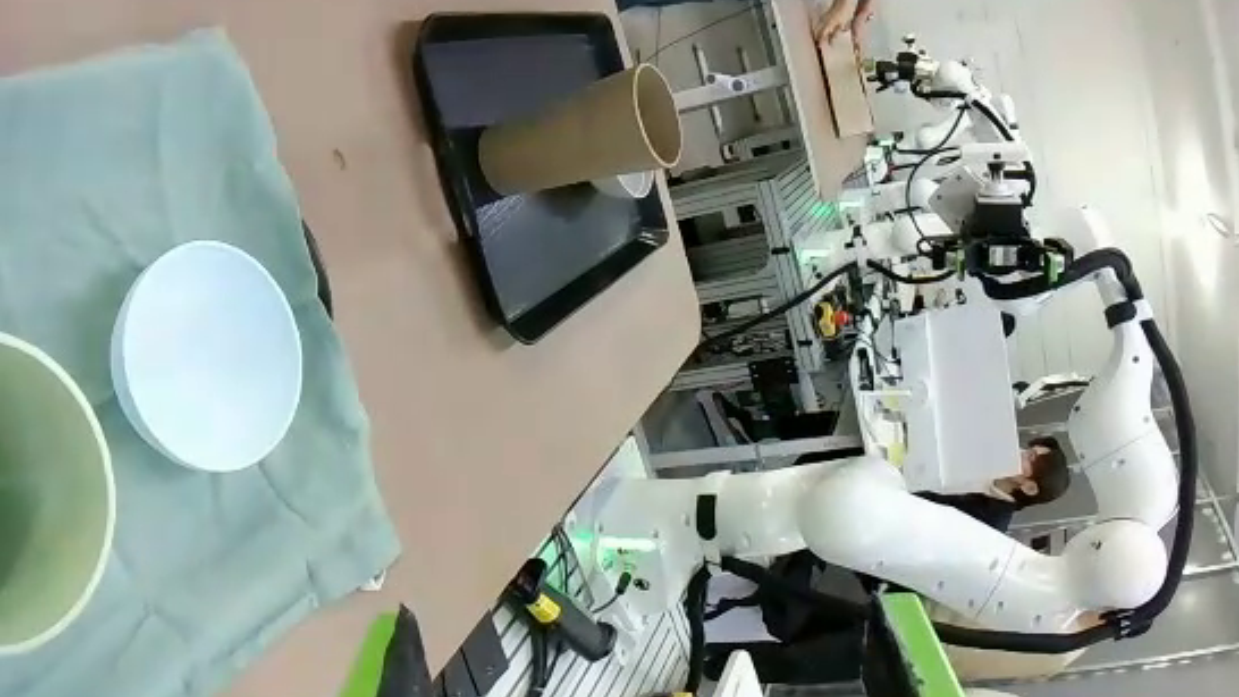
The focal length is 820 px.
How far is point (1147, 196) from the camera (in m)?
4.697
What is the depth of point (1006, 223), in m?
0.889
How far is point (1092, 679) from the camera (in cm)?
338.9
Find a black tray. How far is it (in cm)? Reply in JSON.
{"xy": [548, 250], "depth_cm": 77.2}
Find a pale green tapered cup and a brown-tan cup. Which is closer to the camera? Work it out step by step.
Pale green tapered cup: at (53, 462), depth ≈ 19.9 cm
Brown-tan cup: at (618, 126), depth ≈ 60.9 cm
Comparison: 19.9 < 60.9
Answer: pale green tapered cup
